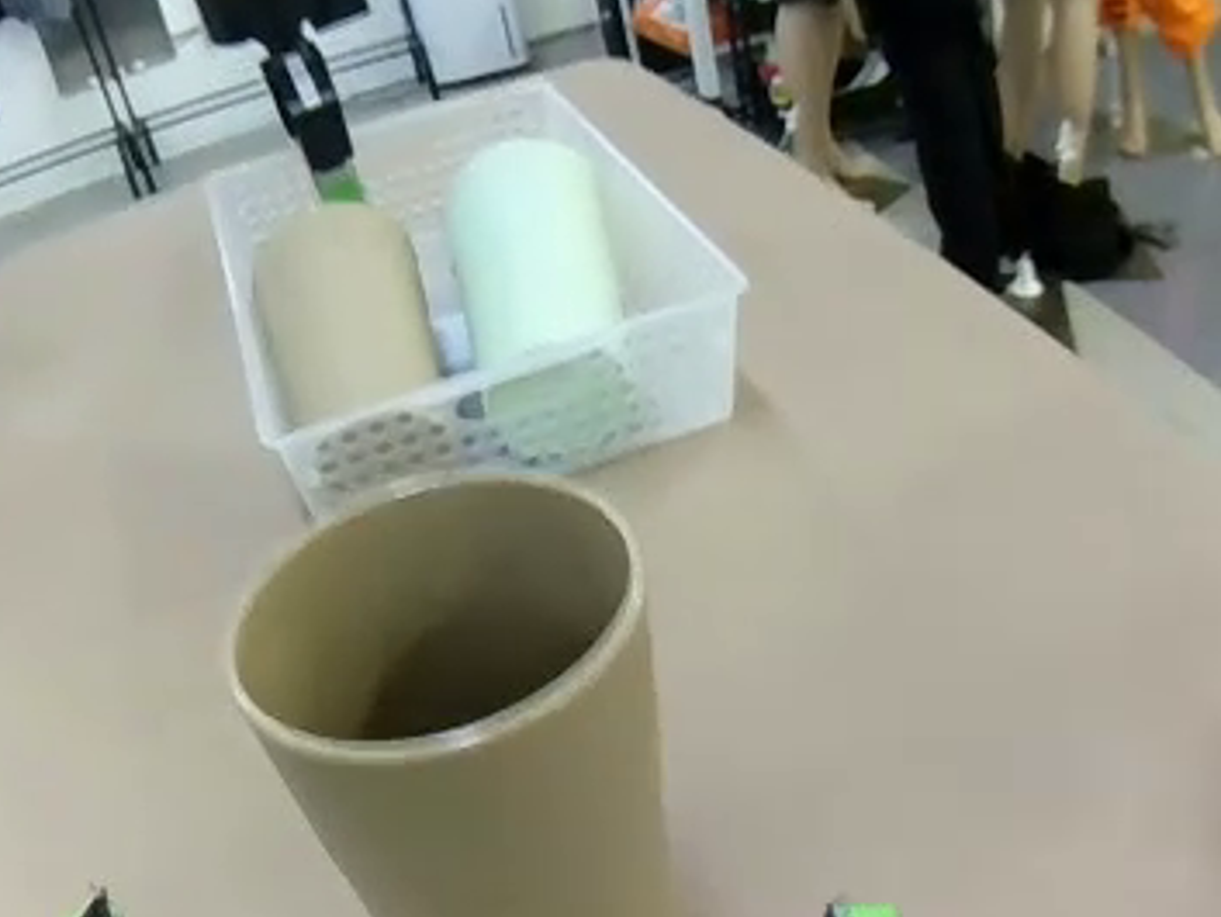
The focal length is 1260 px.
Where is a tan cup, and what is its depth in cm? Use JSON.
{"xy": [441, 662], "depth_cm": 30.3}
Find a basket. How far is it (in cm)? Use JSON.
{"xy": [641, 385], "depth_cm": 52.5}
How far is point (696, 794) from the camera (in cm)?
40.0
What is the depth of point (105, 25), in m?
3.62
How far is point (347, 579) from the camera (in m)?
0.28
